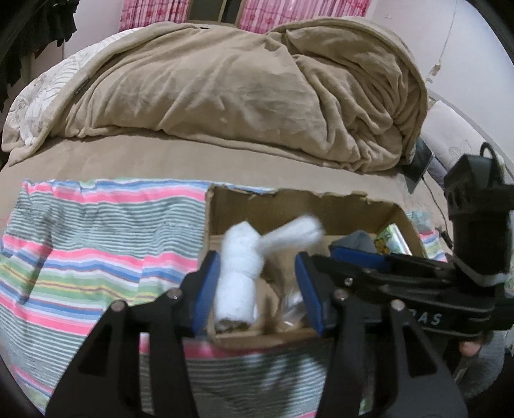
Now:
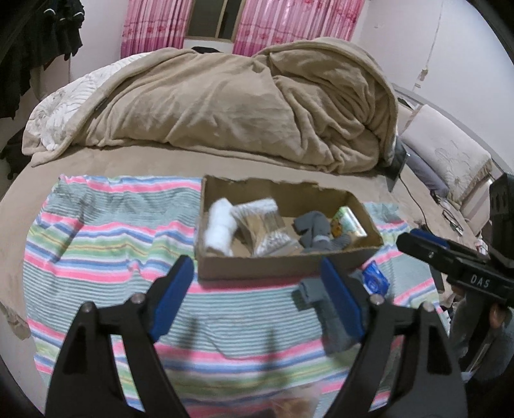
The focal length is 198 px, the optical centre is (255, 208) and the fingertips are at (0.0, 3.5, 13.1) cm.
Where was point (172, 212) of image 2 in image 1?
[164, 234]
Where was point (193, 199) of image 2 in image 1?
[195, 215]
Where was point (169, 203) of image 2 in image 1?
[160, 220]
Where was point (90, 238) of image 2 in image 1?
[59, 271]
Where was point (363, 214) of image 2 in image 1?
[412, 235]
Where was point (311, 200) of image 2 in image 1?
[354, 215]
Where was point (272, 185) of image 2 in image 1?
[311, 198]
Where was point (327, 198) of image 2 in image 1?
[374, 213]
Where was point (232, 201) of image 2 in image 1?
[256, 226]
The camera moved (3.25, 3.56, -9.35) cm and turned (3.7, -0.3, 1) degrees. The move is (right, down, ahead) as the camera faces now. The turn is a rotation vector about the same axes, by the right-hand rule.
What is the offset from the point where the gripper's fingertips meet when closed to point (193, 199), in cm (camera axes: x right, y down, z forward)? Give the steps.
In image 1: (195, 215)
Lens distortion: small
Corrected for the turn = (195, 215) rotated by (-3.7, 0.3, -1) degrees = (196, 229)
Parallax in y = 229 - 199 = 30 px
Pixels from centre = 229 - 208 = 21 px
Depth = (focal length * move down - pixels from centre * move ahead) / parallax = (198 * 3.56 - 21 * (-9.35)) / 30 = (704.88 - (-196.35)) / 30 = 901.23 / 30 = 30.0 cm
Right of the camera: about -9.7 cm
Down from the camera: about -1.3 cm
From the fingertips = (right, down, depth) - fingertips = (-9.7, -1.3, 30.0) - (0.0, 3.5, 13.1) = (-9.7, -4.8, 16.9) cm
Between the fingers? no
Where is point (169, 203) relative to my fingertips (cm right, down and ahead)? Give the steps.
In image 1: (160, 220)
Lens distortion: small
Corrected for the turn = (160, 220) rotated by (-3.7, 0.3, -1) degrees = (161, 235)
Parallax in y = 235 - 203 = 32 px
Pixels from centre = 235 - 208 = 27 px
Depth = (focal length * move down - pixels from centre * move ahead) / parallax = (198 * 3.56 - 27 * (-9.35)) / 32 = (704.88 - (-252.45)) / 32 = 957.33 / 32 = 29.9 cm
Right of the camera: about -14.0 cm
Down from the camera: about -0.7 cm
From the fingertips = (right, down, depth) - fingertips = (-14.0, -0.7, 29.9) - (0.0, 3.5, 13.1) = (-14.0, -4.2, 16.8) cm
Between the fingers? no
